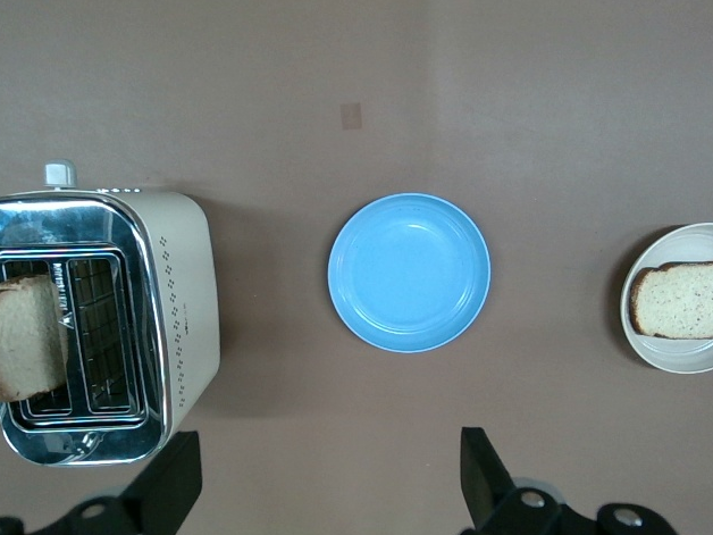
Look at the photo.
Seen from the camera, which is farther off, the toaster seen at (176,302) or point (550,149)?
point (550,149)
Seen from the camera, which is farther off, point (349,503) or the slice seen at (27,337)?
point (349,503)
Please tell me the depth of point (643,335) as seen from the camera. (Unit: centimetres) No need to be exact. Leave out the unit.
56
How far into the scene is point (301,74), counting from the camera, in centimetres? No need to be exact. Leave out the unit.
51
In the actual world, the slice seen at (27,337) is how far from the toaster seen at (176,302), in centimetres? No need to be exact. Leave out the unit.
12
